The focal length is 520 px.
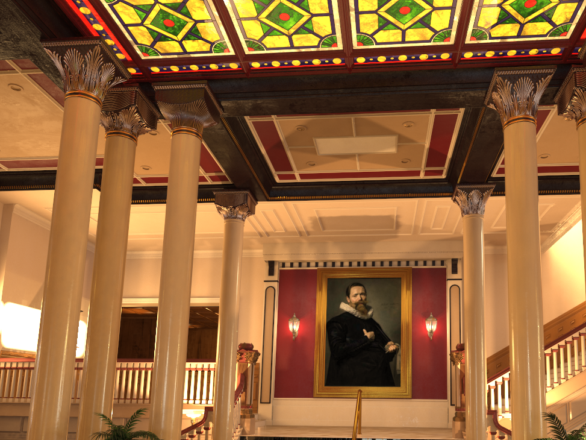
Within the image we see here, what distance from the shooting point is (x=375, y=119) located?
783 cm

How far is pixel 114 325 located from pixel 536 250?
4.79 meters

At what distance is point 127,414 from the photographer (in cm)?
1016

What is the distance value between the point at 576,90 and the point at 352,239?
322 inches

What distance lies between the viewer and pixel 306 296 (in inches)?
551

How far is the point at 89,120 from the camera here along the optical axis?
19.7 feet

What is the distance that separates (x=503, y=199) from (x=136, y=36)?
755 cm

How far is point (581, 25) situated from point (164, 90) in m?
4.67

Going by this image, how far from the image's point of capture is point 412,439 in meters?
8.85

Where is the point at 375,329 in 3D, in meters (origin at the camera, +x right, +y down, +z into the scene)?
(2.19, 2.83, 13.36)

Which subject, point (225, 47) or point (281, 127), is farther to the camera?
point (281, 127)

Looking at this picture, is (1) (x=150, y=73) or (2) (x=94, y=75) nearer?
(2) (x=94, y=75)

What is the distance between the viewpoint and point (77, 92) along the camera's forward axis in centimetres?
603

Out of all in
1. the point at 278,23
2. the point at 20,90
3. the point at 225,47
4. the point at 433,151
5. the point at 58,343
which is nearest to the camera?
the point at 58,343

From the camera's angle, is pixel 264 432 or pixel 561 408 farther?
pixel 264 432

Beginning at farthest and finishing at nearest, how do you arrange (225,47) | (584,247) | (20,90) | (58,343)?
(20,90), (225,47), (584,247), (58,343)

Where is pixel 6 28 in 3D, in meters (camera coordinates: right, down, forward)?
(-2.89, -1.87, 6.00)

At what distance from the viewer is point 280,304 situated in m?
14.0

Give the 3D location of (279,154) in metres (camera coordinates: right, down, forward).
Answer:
(-0.22, -1.05, 9.01)

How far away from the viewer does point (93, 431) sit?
5.65 m

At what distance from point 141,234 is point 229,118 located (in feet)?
23.3

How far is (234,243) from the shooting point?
9529 mm

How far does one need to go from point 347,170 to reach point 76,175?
4.90 m
